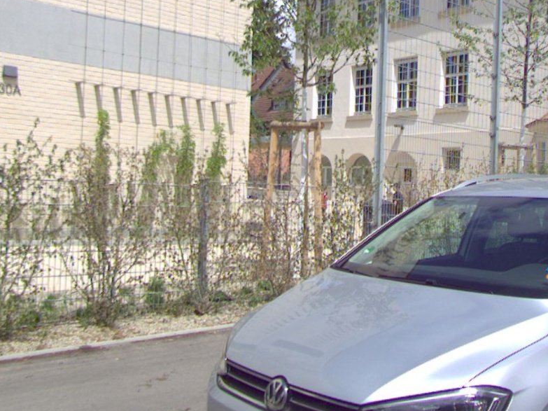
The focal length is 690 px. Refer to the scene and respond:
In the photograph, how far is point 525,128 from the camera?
26.1 meters

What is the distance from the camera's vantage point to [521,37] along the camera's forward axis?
26.3 meters

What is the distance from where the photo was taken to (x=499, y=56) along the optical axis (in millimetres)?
27828

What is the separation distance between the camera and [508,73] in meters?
27.5

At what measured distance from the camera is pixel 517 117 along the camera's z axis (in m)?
27.1

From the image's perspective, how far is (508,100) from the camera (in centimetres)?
2754

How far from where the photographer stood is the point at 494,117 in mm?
28001
